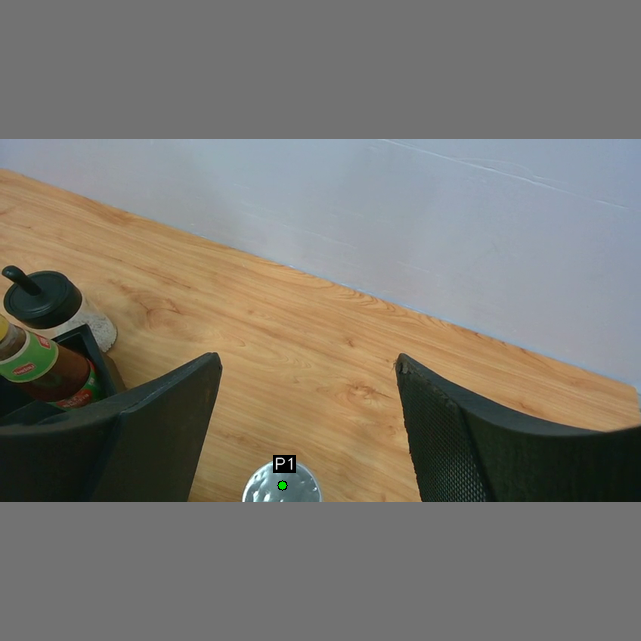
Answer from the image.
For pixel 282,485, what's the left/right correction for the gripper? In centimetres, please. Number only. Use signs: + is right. -1.9
